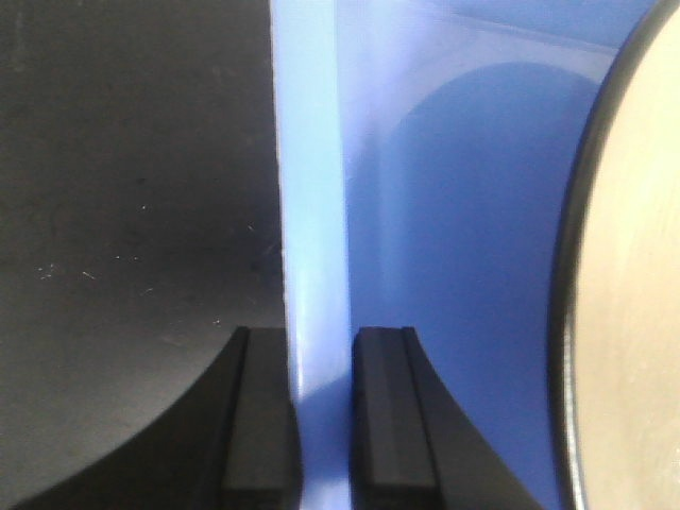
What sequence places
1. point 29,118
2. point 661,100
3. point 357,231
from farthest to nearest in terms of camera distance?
1. point 29,118
2. point 357,231
3. point 661,100

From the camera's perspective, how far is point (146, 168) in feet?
1.06

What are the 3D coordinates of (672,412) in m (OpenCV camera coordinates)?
(0.103, 0.054, 0.158)

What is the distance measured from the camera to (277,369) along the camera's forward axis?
0.294 feet

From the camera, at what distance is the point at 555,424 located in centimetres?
9.6

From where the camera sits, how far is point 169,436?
70 millimetres

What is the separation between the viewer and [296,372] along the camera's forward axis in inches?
3.57

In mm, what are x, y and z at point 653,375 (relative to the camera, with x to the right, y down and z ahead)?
(94, 41, 152)

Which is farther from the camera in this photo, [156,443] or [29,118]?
[29,118]

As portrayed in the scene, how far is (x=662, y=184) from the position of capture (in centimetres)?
14.9

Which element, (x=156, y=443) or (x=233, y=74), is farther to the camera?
(x=233, y=74)

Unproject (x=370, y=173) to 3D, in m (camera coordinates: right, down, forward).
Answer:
(0.016, -0.023, 0.201)

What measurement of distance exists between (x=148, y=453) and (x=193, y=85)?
0.939 ft

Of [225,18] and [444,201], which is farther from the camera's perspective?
[225,18]

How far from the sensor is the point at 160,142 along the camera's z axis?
0.32m

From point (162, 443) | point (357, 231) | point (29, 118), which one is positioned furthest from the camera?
point (29, 118)

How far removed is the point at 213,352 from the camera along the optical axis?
0.33 meters

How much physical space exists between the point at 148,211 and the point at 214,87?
0.09m

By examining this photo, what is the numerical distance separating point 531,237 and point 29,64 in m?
0.29

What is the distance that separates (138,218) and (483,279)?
21.5cm

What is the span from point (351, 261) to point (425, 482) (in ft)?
0.43

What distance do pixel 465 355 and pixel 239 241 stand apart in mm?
183

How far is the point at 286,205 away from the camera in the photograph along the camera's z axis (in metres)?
0.10
